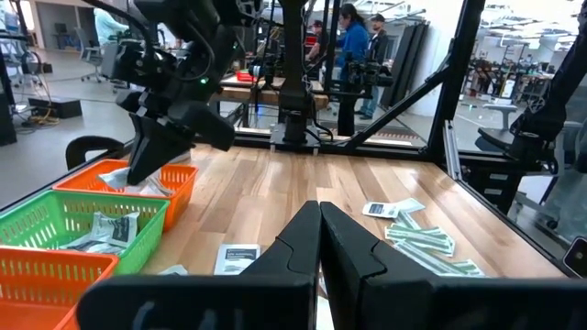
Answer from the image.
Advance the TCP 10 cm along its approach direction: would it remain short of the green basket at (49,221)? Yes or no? Yes
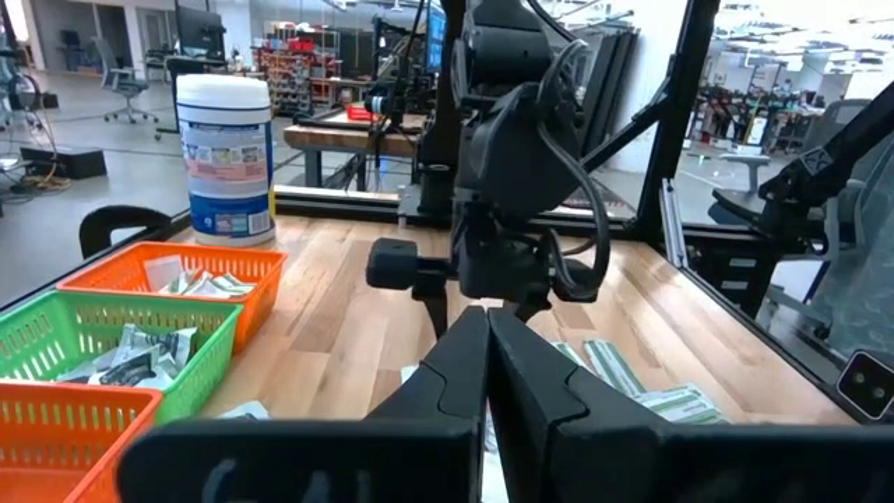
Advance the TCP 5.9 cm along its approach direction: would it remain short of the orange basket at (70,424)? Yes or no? Yes
